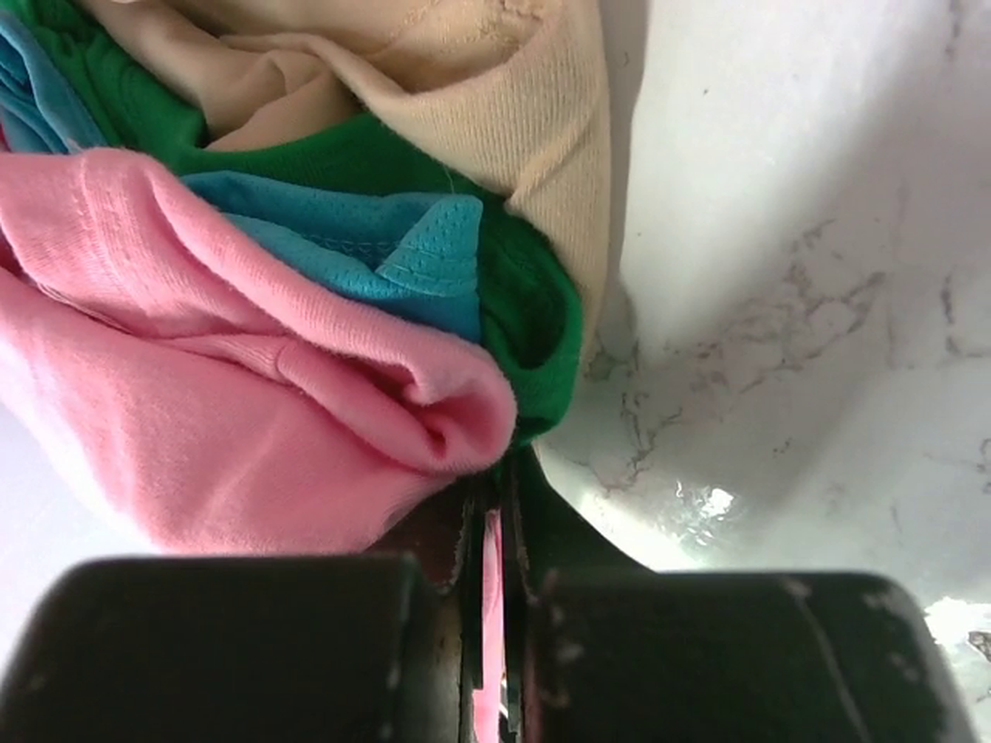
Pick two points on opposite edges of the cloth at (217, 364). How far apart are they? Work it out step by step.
Physical size ≈ 4.8 cm
Endpoints: (128, 520), (277, 261)
Size in pixels = √((277 − 128)² + (520 − 261)²) = 299 px
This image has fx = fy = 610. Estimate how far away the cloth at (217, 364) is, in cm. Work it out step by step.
Distance from the camera = focal length × physical size ÷ size in pixels = 610 × 4.8 ÷ 299 = 9.8 cm
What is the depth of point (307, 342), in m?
0.10
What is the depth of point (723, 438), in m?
0.10
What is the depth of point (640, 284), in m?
0.10
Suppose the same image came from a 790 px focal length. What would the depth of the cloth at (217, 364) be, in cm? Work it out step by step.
Distance from the camera = focal length × physical size ÷ size in pixels = 790 × 4.8 ÷ 299 = 12.7 cm
